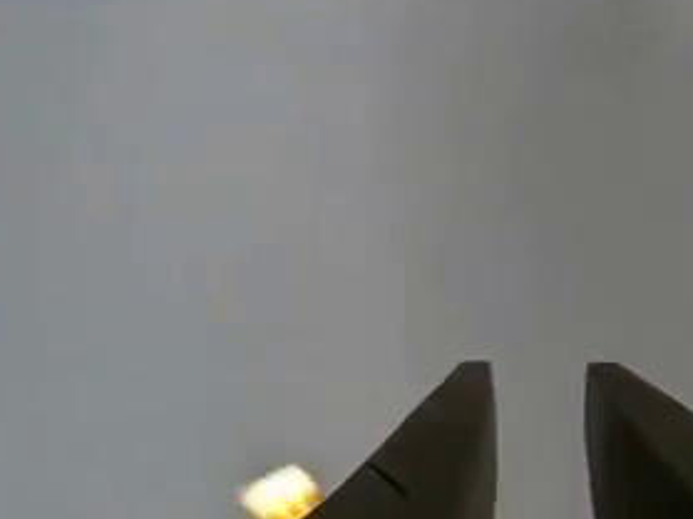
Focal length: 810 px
Between the point at [458, 321] and the point at [162, 18], the one that comes first in depth is the point at [458, 321].
From where the picture was taken, the point at [552, 167] is about three hundred eighty millimetres away.
The depth gap between the point at [212, 356] and the farther point at [65, 63] is sixty-two millimetres.
